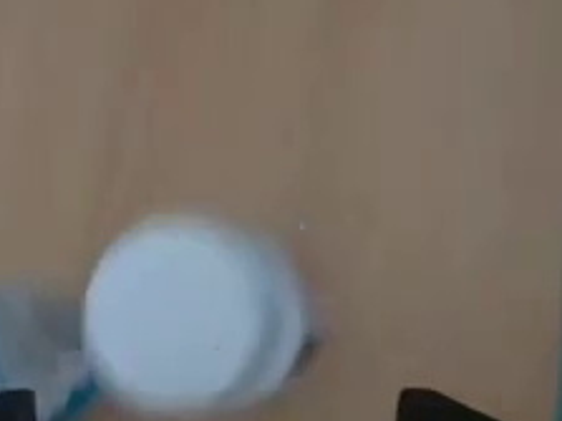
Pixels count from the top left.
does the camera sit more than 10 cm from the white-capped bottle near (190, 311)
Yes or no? yes
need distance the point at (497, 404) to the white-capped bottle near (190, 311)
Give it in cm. Around 8.2 cm, point to point.
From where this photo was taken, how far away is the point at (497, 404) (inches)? About 7.5 in.
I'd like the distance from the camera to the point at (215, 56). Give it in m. The point at (215, 56) sits about 0.218 m away.
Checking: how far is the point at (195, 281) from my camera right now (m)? I'd estimate 0.148 m.
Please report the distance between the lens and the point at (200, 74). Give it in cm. Close to 21.8 cm.
